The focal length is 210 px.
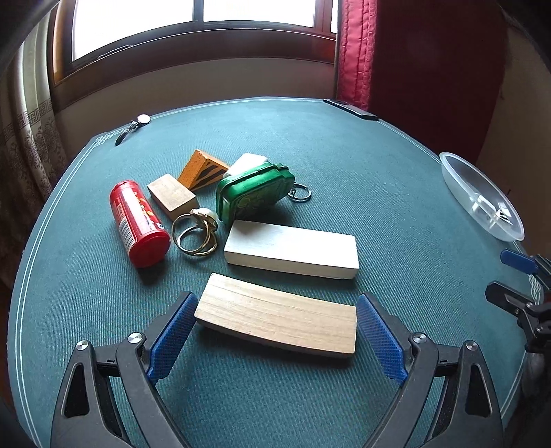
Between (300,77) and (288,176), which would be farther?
(300,77)

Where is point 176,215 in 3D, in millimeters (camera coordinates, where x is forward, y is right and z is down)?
(159, -81, -15)

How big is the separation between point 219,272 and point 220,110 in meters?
0.380

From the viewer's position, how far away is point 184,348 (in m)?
0.102

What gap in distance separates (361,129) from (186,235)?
382 mm

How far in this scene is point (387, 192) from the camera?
218mm

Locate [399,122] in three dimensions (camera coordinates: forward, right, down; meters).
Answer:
(0.575, 0.431, -0.389)

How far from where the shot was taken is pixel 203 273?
0.447 feet

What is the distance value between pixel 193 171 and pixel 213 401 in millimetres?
188

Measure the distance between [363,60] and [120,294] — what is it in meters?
0.742

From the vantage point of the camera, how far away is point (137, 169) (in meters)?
0.224

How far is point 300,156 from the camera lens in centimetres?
25.0

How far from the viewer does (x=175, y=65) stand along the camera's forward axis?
1.434 ft

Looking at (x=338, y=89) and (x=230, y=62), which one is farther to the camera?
(x=338, y=89)

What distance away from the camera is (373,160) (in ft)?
0.890

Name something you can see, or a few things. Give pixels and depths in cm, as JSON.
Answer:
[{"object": "wooden block", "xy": [277, 322], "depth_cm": 10.2}]

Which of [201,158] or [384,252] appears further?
[201,158]

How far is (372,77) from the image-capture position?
44.3 centimetres
